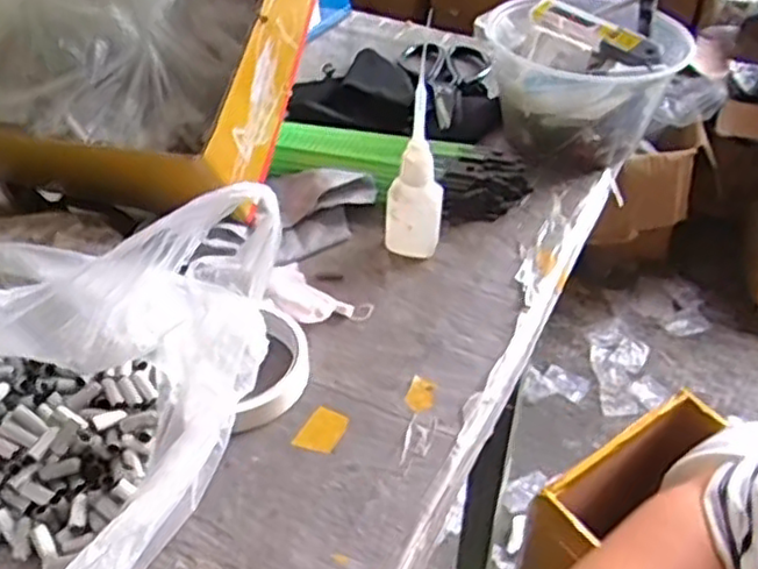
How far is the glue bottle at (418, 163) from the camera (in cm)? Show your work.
Endpoints: (426, 42), (408, 258)
Actual size: about 14.3 cm
Size in pixels = sqrt((426 - 408)^2 + (258 - 42)^2) = 217 px
Focal length: about 790 px
Distance = focal length * actual size / size in pixels = 790 * 14.3 / 217 = 52.1 cm
